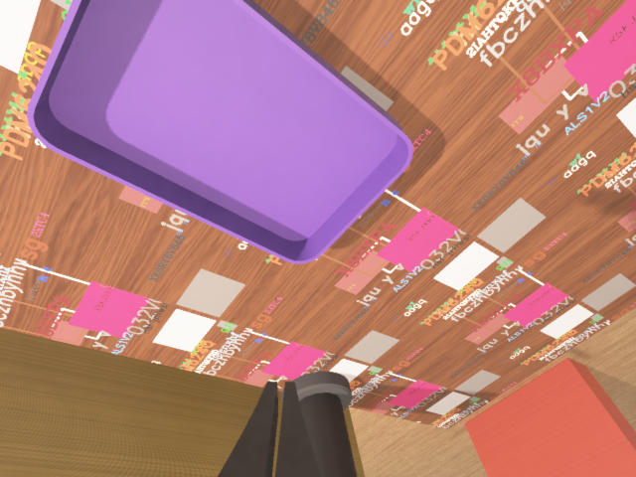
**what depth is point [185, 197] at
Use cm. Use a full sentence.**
The z-distance from the camera to point [185, 197] is 30.2 cm.

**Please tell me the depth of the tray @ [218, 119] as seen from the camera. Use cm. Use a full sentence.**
From the lens, the tray @ [218, 119] is about 28.0 cm away.

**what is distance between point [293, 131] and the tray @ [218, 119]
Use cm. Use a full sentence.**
The distance of point [293, 131] from the tray @ [218, 119] is about 5.3 cm.

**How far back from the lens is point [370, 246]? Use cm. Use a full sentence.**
Measured from the camera, point [370, 246] is 38.5 cm away.

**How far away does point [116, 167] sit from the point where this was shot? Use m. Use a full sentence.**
Point [116, 167] has a depth from the camera of 0.273 m.

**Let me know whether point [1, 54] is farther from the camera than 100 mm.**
Yep

